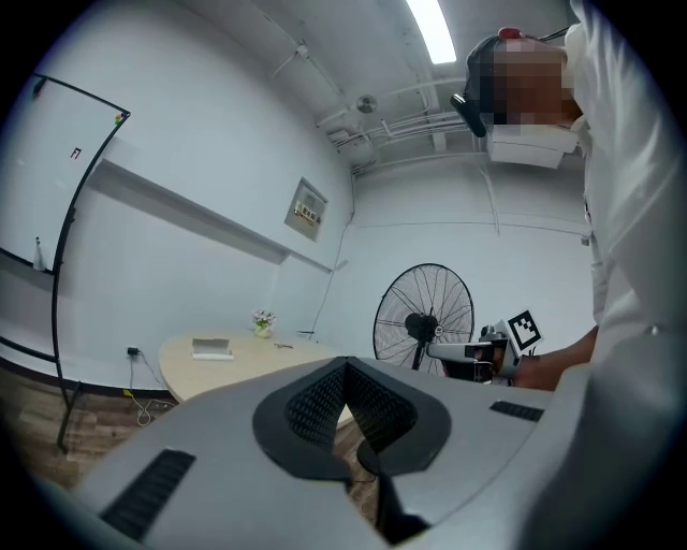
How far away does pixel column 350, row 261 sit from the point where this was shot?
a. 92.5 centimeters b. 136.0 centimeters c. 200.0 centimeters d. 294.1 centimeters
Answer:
c.
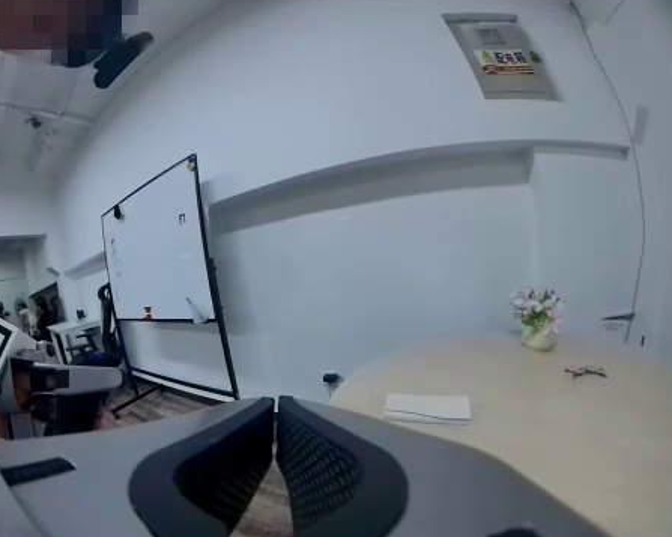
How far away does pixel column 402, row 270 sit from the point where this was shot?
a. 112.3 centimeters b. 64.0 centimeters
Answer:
a.
